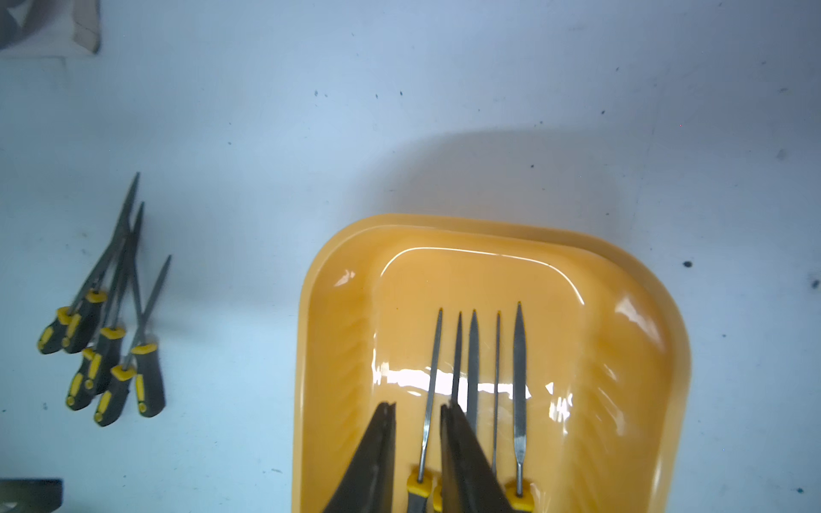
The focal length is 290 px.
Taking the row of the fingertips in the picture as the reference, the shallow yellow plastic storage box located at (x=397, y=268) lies above it.
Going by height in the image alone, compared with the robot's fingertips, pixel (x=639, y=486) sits lower.
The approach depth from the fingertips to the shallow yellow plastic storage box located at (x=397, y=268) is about 4.3 in.
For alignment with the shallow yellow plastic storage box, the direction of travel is left.
